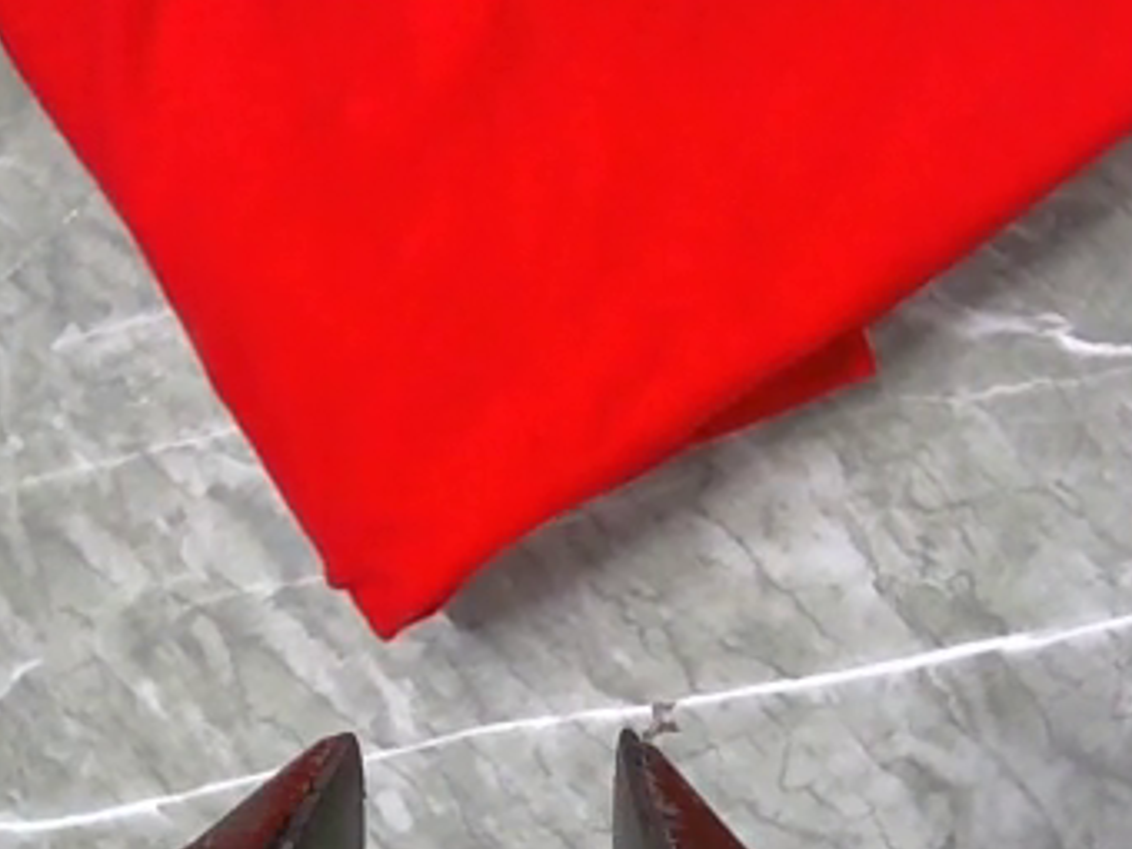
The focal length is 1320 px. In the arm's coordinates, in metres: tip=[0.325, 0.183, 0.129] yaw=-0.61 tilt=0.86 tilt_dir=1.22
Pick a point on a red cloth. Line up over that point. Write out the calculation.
Red cloth: at (514, 141)
Spot straight below the gripper: (679, 669)
Error right in the picture: about -0.024 m
Error up in the picture: about 0.097 m
Picture right, in the arm's axes = (cos(yaw), sin(yaw)) = (cos(-0.61), sin(-0.61)) = (0.820, -0.573)
Picture up, in the arm's axes = (-sin(yaw), cos(yaw)) = (0.573, 0.820)
Move = error right * picture right + error up * picture up = -0.024 * (0.820, -0.573) + 0.097 * (0.573, 0.820) = (0.036, 0.093) m
New position = tip + move = (0.325, 0.183) + (0.036, 0.093) = (0.361, 0.276) m
Distance to move = sqrt(0.036^2 + 0.093^2) = 0.100 m
Lined up already (within 0.02 m)? 0.100 >= 0.02, so no
